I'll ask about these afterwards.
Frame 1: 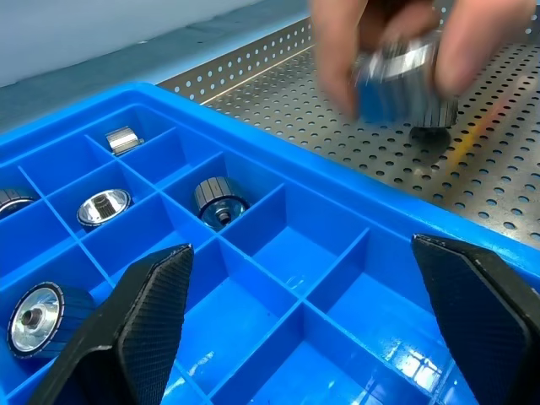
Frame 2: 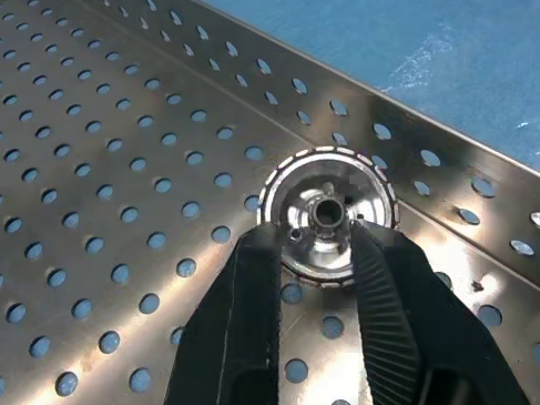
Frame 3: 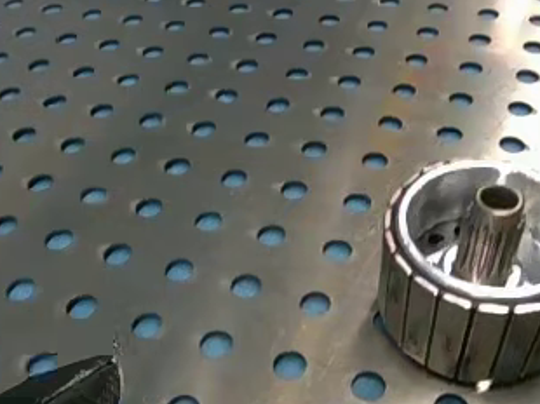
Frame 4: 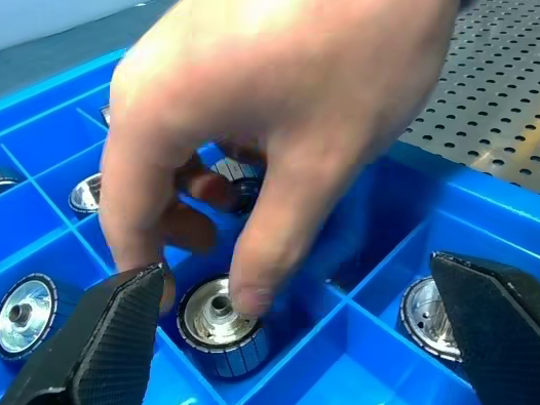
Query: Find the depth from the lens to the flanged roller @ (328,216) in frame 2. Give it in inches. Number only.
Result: 5.0
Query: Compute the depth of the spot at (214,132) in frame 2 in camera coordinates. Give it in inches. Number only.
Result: 7.0
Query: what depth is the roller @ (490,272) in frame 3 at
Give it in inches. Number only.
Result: 4.5
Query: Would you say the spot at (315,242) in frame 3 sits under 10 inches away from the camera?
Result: yes
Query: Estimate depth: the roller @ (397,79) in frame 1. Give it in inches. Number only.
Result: 4.6
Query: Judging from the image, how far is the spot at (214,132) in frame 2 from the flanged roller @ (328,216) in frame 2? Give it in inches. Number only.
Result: 2.8
